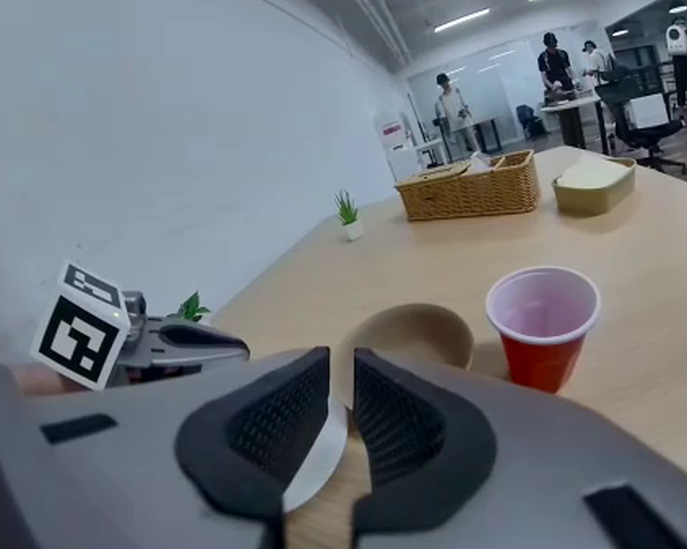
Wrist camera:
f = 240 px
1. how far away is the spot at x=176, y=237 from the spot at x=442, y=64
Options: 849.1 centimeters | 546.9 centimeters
546.9 centimeters
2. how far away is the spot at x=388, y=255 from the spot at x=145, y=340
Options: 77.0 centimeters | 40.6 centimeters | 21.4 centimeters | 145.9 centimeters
40.6 centimeters
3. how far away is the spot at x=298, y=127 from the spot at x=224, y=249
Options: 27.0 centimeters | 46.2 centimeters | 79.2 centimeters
79.2 centimeters
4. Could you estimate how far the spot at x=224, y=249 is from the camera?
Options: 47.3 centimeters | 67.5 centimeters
67.5 centimeters
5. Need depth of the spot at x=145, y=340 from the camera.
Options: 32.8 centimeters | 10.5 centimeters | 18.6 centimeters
18.6 centimeters
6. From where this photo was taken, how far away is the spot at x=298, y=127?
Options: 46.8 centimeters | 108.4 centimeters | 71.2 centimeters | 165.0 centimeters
108.4 centimeters
